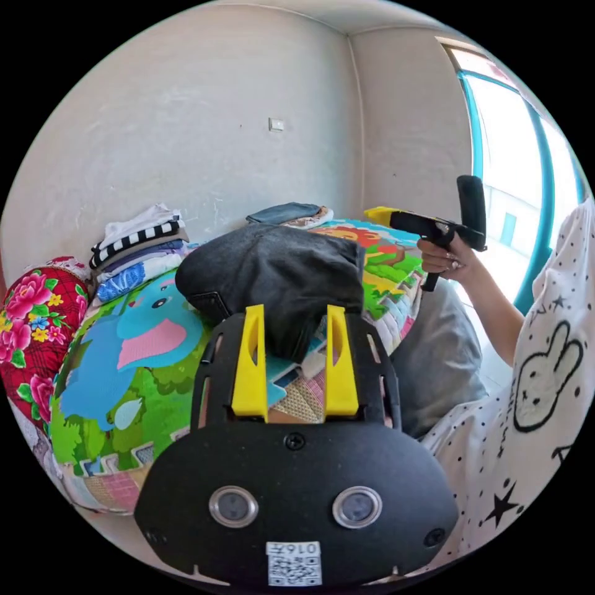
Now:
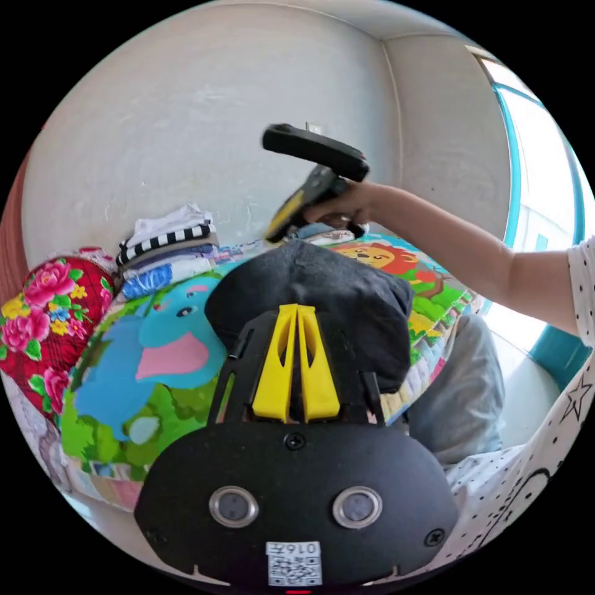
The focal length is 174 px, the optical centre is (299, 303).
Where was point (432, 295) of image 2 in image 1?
[394, 263]
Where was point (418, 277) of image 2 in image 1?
[380, 250]
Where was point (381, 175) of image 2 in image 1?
[342, 163]
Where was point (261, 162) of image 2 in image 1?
[227, 158]
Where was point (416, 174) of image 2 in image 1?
[378, 162]
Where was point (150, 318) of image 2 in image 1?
[126, 314]
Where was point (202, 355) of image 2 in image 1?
[180, 335]
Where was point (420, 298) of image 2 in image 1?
[382, 265]
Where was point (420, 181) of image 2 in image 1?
[382, 169]
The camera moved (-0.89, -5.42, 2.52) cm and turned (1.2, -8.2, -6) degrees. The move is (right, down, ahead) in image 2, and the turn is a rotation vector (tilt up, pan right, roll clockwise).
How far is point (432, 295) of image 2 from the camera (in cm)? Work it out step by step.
Same point in image 1: (394, 263)
Lens distortion: too large to triangulate
Depth ≈ 38.8 cm
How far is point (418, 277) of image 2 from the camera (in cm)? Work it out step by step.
Same point in image 1: (380, 250)
Lens distortion: too large to triangulate
Depth ≈ 47.1 cm
